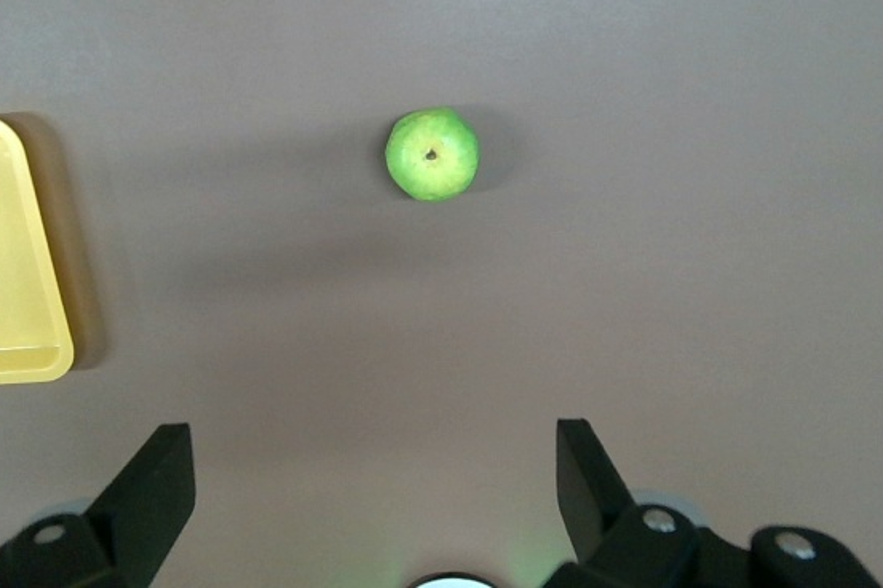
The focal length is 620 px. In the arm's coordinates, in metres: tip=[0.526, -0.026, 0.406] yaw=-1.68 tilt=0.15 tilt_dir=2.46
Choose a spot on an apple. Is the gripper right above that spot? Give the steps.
Apple: at (431, 155)
Spot straight below the gripper: (432, 179)
Gap right in the picture ≈ 0.000 m
Gap up in the picture ≈ 0.019 m
Picture right, in the arm's axes = (cos(yaw), sin(yaw)) = (cos(-1.68), sin(-1.68)) = (-0.109, -0.994)
Picture up, in the arm's axes = (-sin(yaw), cos(yaw)) = (0.994, -0.109)
Move = gap right * picture right + gap up * picture up = 0.000 * (-0.109, -0.994) + 0.019 * (0.994, -0.109) = (0.019, -0.002) m
Target = tip + move = (0.526, -0.026) + (0.019, -0.002) = (0.545, -0.028) m
Distance to move = sqrt(0.019^2 + (-0.002)^2) = 0.019 m
Lined up (within 0.02 m)? 0.019 < 0.02, so yes
